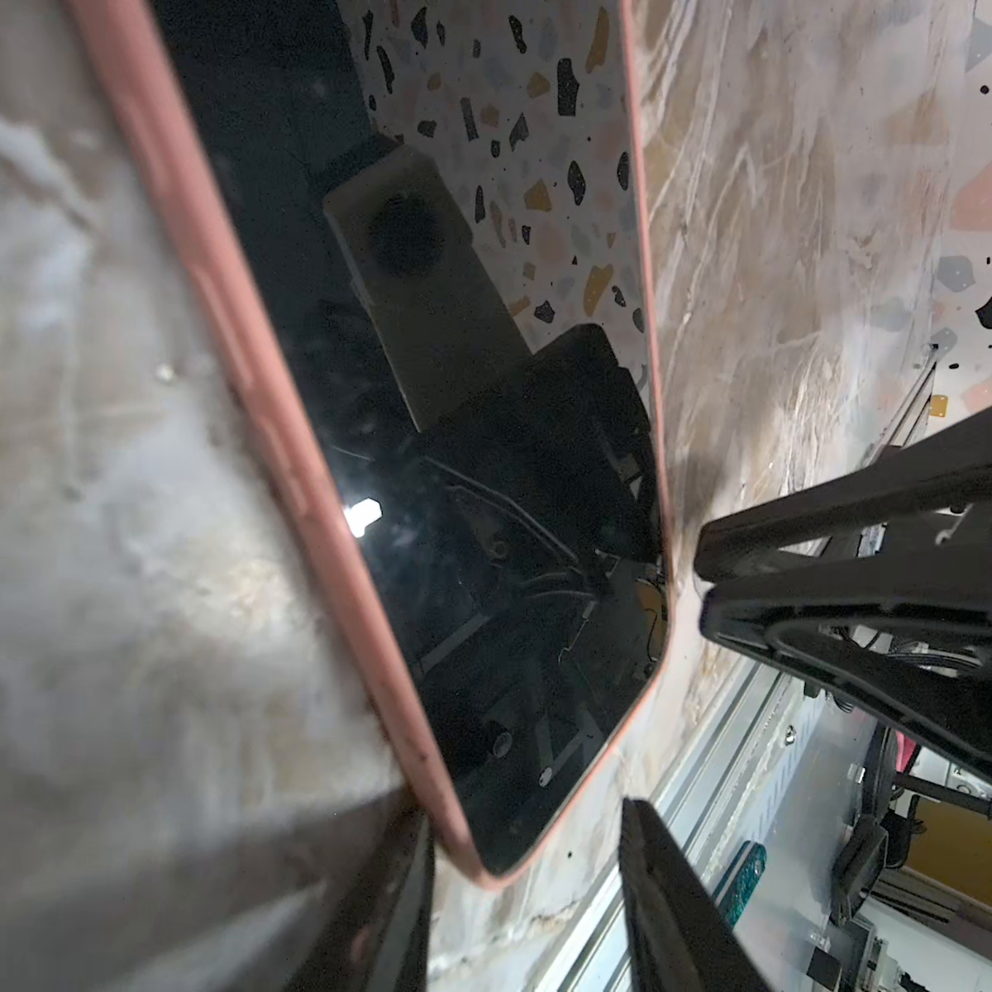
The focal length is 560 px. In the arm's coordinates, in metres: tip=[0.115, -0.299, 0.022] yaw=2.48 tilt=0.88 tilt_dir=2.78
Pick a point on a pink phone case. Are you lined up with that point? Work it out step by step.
Pink phone case: pixel (185, 174)
Going straight down, the gripper lands at: (498, 830)
Gap right in the image ≈ -0.037 m
Gap up in the image ≈ 0.088 m
Image right, in the arm's axes = (cos(yaw), sin(yaw)) = (cos(2.48), sin(2.48)) = (-0.789, 0.614)
Image up, in the arm's axes = (-sin(yaw), cos(yaw)) = (-0.614, -0.789)
Move = gap right · image right + gap up · image up = -0.037 · (-0.789, 0.614) + 0.088 · (-0.614, -0.789) = (-0.025, -0.092) m
Goal = tip + move = (0.115, -0.299) + (-0.025, -0.092) = (0.090, -0.391) m
Distance to move = √((-0.025)² + (-0.092)²) = 0.095 m
Lined up (within 0.02 m)? 0.095 ≥ 0.02, so no
